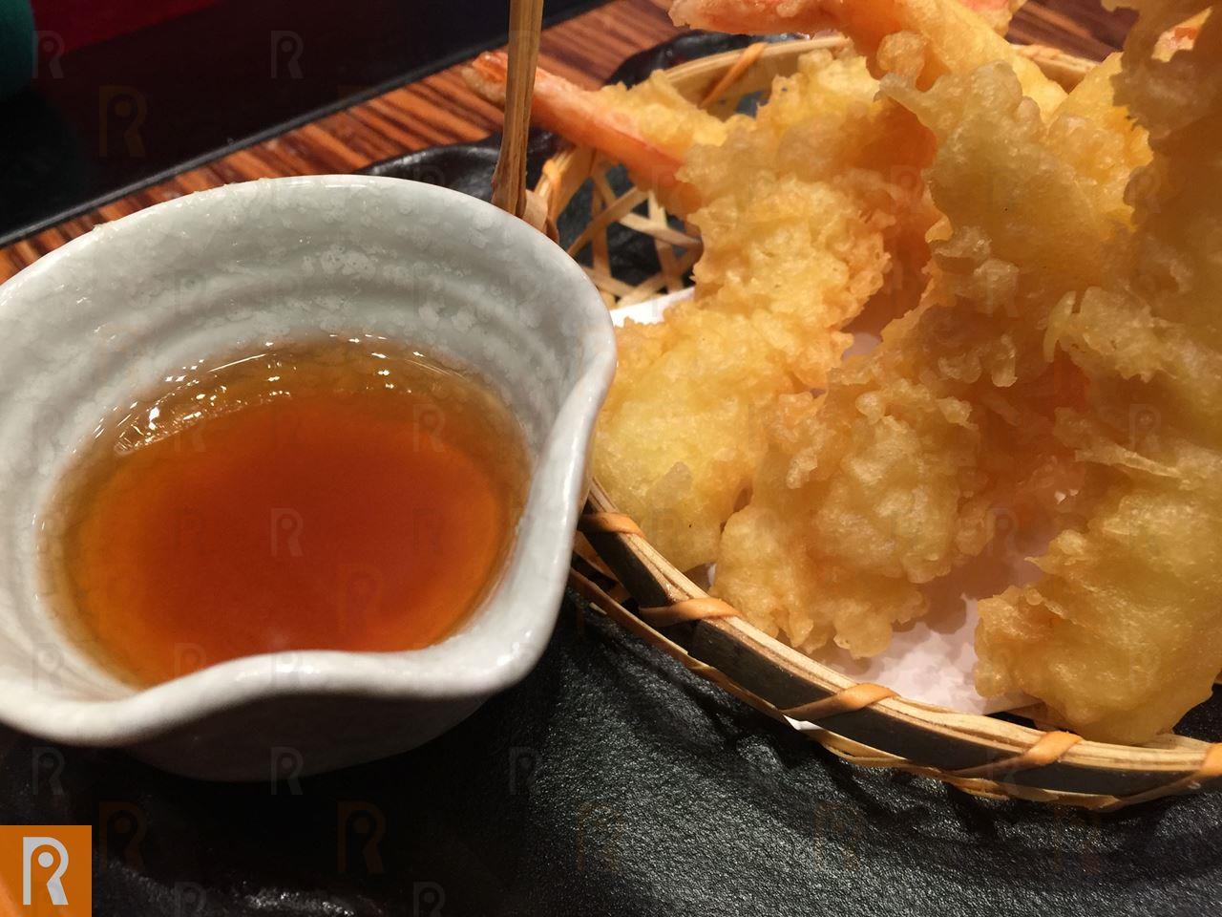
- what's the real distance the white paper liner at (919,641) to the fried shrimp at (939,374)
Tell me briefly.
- Somewhere around 0.044 m.
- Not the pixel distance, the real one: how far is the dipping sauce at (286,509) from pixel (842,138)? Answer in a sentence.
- I get 0.116 m.
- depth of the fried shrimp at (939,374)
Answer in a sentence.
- I'd estimate 0.181 m.
